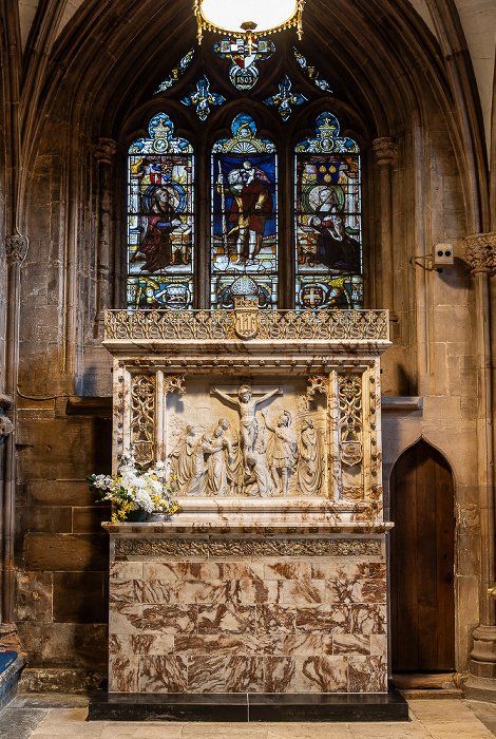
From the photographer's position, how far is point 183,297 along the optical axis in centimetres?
1041

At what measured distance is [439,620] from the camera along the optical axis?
362 inches

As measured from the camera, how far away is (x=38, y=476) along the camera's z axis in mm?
9289

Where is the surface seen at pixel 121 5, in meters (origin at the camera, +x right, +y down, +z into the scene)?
(-1.45, -4.18, 9.89)

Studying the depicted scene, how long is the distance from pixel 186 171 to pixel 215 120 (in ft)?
2.39

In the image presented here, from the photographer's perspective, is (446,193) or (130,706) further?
(446,193)

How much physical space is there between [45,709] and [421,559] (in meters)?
4.12

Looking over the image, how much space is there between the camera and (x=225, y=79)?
1078 centimetres

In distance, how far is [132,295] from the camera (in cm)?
1039

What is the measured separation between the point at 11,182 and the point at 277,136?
10.9 ft

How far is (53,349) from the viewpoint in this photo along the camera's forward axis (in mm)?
9523

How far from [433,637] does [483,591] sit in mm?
777

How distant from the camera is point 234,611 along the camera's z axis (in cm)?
813

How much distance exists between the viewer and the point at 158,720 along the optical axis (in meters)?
7.72

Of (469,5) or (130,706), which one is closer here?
(130,706)

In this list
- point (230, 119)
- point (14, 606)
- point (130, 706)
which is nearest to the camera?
point (130, 706)

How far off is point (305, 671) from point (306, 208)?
17.9 feet

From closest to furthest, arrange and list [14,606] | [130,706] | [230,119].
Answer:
1. [130,706]
2. [14,606]
3. [230,119]

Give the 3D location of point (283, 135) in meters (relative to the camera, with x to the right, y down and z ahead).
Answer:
(0.44, -2.90, 10.66)

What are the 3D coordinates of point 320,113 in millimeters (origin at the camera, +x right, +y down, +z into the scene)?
(906, -3207, 10766)

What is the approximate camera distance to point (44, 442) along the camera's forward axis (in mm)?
9328

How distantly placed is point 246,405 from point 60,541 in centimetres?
254
